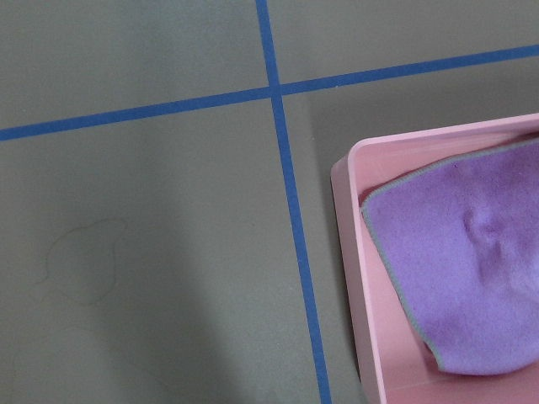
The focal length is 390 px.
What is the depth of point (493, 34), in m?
0.366
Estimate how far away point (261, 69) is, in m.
0.355
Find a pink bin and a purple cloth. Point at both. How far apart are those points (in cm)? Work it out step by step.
Pink bin: pixel (399, 374), depth ≈ 36.7 cm
Purple cloth: pixel (453, 226), depth ≈ 35.9 cm
Gap across the image ≈ 14.7 cm
Depth gap = 36.7 − 35.9 = 0.8 cm
Distance = √(gap across the image² + depth gap²) = √(14.7² + 0.8²) = 14.7 cm
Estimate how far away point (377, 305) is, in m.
0.365
